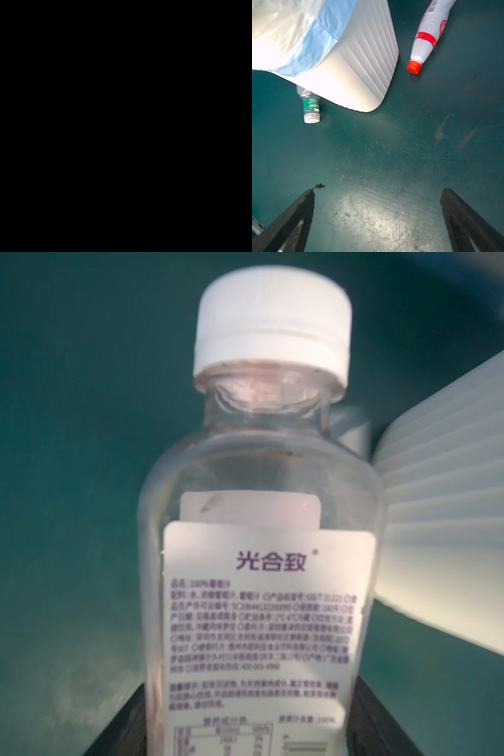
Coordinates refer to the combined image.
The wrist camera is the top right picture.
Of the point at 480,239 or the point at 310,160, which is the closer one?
the point at 480,239

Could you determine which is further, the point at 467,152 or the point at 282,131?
the point at 282,131

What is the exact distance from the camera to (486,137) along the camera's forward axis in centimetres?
26.4

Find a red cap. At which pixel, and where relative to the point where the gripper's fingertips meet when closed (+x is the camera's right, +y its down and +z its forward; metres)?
(414, 67), offset (0.083, -0.167, 0.211)

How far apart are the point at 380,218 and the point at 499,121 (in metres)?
0.288

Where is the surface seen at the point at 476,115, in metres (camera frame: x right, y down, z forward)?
(0.190, -0.019, 0.275)

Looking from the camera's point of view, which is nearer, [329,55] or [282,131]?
[329,55]

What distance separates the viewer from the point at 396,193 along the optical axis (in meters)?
0.300

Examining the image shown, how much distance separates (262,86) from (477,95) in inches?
28.81

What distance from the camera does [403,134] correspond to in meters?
0.318

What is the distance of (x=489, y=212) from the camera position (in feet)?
0.802

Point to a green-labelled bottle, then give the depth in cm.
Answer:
[311, 106], 38.2 cm

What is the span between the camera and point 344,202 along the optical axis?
336 mm

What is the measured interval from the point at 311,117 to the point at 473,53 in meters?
0.410

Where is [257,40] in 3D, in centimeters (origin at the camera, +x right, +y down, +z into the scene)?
(-9.7, -6.4, 10.7)

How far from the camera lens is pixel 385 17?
0.779 ft

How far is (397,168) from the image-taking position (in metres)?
0.310

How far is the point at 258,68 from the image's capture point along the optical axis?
14.3 cm

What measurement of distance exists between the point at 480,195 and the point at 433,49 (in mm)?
283
